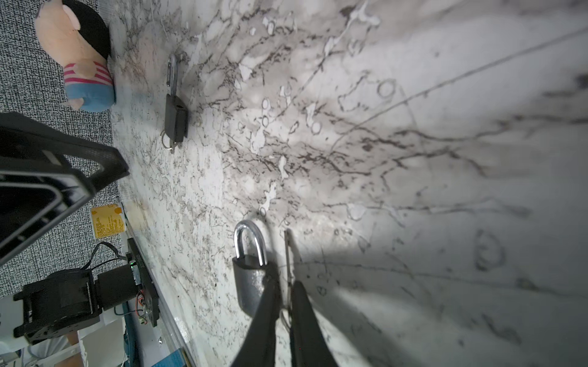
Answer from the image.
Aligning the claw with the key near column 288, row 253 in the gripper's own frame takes 0.003 m right and 0.006 m up.
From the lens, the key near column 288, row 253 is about 0.106 m away.
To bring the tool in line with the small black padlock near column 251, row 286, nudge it left.
